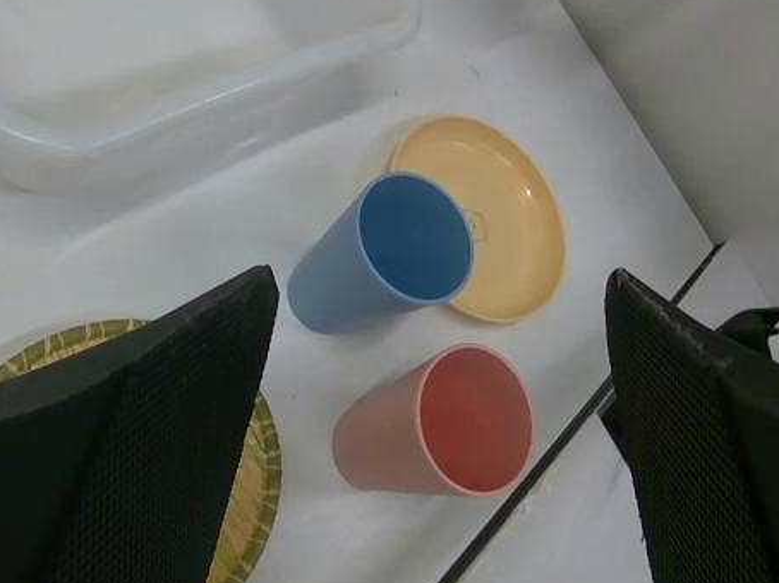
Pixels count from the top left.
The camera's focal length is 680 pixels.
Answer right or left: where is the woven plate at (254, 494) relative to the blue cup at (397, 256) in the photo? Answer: left
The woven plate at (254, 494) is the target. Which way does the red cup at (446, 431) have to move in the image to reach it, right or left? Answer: left
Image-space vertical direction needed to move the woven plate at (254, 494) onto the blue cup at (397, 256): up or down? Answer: up
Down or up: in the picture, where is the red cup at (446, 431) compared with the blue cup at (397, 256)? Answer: down
